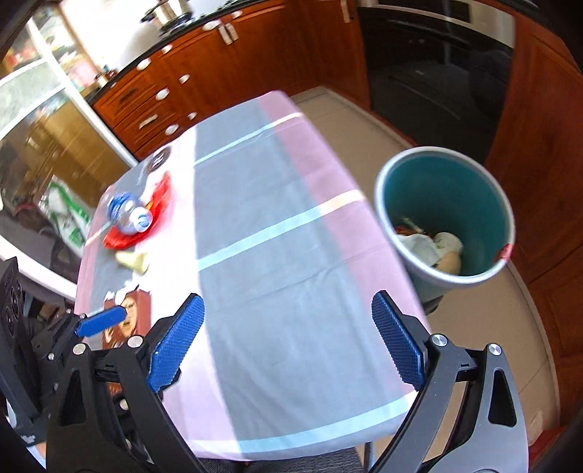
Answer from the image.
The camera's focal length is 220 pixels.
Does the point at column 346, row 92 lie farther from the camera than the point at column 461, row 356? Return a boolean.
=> True
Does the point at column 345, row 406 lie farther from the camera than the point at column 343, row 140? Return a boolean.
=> False
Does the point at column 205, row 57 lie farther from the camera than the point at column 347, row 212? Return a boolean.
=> True
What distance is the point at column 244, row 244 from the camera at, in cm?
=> About 24 cm
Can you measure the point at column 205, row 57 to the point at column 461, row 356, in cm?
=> About 133 cm
